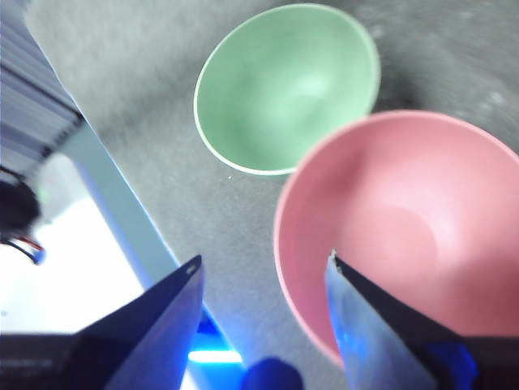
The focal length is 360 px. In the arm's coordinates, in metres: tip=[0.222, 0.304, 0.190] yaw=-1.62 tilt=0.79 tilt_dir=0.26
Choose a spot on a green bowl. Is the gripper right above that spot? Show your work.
Green bowl: at (288, 85)
Spot straight below the gripper: (327, 306)
Error right in the image ≈ -0.025 m
Error up in the image ≈ 0.201 m
Image right, in the arm's axes = (cos(yaw), sin(yaw)) = (cos(-1.62), sin(-1.62)) = (-0.049, -0.999)
Image up, in the arm's axes = (-sin(yaw), cos(yaw)) = (0.999, -0.049)
Move = error right × image right + error up × image up = -0.025 × (-0.049, -0.999) + 0.201 × (0.999, -0.049) = (0.202, 0.015) m
New position = tip + move = (0.222, 0.304) + (0.202, 0.015) = (0.424, 0.319) m
Distance to move = √(0.202² + 0.015²) = 0.203 m
Lined up (within 0.02 m)? 0.203 ≥ 0.02, so no
